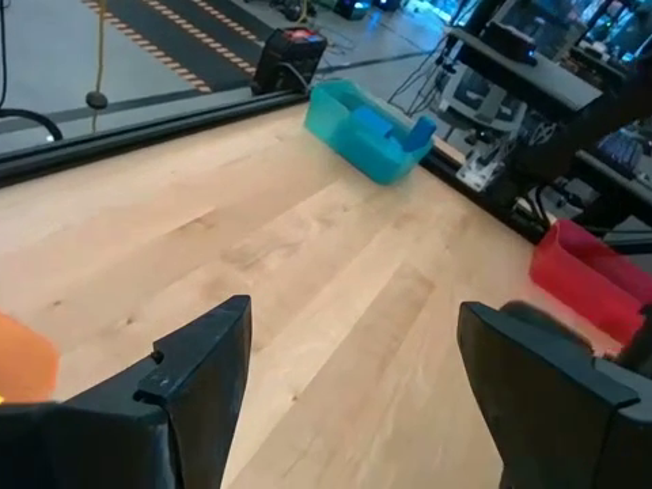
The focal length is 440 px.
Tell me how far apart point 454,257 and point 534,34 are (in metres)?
0.99

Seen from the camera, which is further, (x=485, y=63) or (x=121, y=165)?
(x=485, y=63)

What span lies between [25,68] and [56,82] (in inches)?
5.68

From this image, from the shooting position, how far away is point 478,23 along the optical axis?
1218 mm

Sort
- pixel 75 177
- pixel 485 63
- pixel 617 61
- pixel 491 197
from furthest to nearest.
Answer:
pixel 617 61
pixel 485 63
pixel 491 197
pixel 75 177

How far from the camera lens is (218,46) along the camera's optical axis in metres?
3.12

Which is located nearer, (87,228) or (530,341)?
(530,341)

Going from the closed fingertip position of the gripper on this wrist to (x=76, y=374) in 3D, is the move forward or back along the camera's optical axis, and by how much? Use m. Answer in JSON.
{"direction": "forward", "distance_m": 0.181}

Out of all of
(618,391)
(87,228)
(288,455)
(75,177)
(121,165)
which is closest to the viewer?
(618,391)

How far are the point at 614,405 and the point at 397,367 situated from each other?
0.37m

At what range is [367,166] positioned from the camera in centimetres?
67.0

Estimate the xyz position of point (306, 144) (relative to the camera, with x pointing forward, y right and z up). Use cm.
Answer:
(66.8, -3.0, 15.1)

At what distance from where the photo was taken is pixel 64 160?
1.391 ft

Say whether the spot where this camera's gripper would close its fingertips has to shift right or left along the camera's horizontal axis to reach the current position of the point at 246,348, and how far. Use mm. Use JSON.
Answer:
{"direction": "left", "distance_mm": 26}

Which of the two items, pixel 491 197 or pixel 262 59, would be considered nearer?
pixel 491 197

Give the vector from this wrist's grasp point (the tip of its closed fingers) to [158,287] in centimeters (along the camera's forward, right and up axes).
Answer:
(26.0, -15.1, -1.6)

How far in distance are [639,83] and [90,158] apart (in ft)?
1.88

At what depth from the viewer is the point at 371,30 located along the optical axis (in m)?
5.18

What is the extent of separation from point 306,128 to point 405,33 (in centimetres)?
545.8

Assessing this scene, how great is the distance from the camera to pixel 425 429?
0.38 meters

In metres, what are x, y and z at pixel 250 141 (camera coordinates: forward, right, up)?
(0.606, -0.104, 0.141)

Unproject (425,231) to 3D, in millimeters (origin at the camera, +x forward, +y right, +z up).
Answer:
(629, 141, 18)

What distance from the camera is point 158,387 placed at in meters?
0.06

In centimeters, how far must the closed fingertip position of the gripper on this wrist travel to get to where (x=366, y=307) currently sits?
35.6

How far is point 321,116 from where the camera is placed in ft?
2.24

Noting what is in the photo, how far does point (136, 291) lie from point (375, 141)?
16.39 inches

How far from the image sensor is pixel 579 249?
2.310ft
